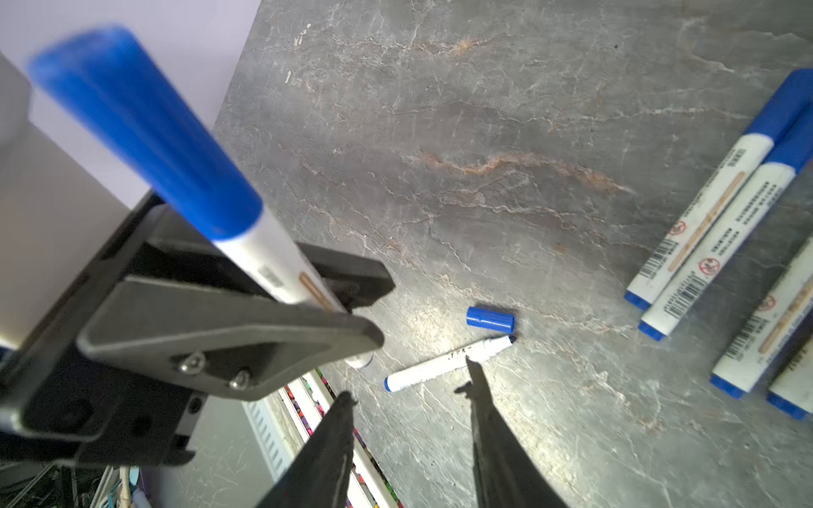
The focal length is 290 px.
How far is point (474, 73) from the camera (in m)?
0.253
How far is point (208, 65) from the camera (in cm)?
49.5
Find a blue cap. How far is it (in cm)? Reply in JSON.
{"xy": [97, 71], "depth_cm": 4.0}
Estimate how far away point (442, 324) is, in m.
0.246
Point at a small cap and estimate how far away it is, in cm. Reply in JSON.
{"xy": [718, 382], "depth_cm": 15.0}
